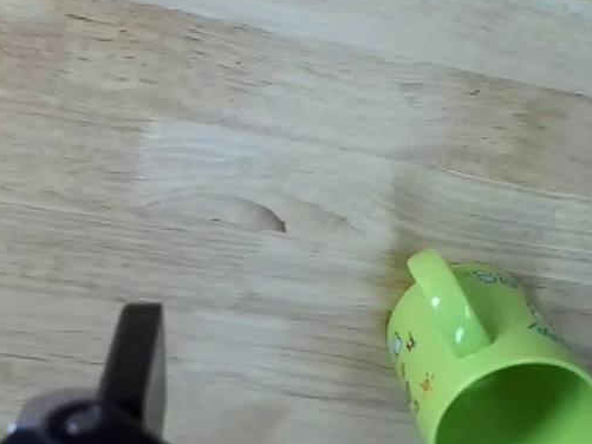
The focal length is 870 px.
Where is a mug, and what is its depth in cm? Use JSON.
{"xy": [503, 397], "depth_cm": 47.9}
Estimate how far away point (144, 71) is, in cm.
41.5
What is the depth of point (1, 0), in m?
0.40
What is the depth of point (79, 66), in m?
0.41
